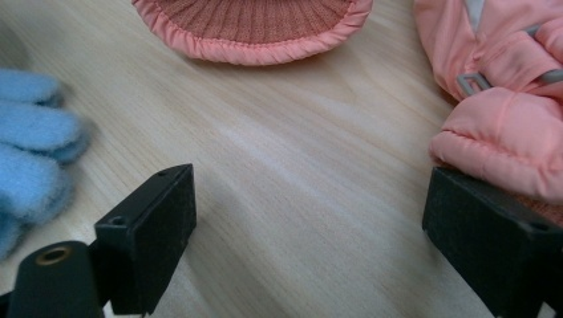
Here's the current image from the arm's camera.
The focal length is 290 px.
Q1. How far does the camera sit from the pink-and-grey glove at (259, 25)? In meters, please.
A1. ~0.122 meters

Q2. Checking: how far is pixel (177, 104) from my camera right now? In meters, please.
A2. ~0.129 meters

Q3. Pixel (450, 163) closer than 0.07 meters to the lens? Yes or no?
A3. No

